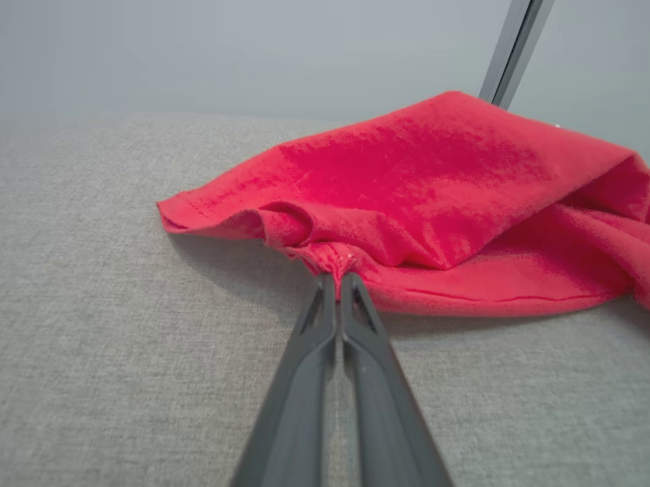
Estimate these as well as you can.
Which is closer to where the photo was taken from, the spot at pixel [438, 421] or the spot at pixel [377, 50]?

spot at pixel [438, 421]

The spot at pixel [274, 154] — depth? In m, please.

0.169

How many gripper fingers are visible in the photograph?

Two

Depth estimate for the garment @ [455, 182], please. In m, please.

0.145

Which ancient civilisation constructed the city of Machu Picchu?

The Inca civilisation

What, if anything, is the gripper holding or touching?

A piece of red fabric

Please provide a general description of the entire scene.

A crumpled red cloth item lies on a grey, textured surface, with the tips of a dark gripper meeting at its near edge. Behind it is a plain, pale grey background, with a slanted metallic strip at the upper right.

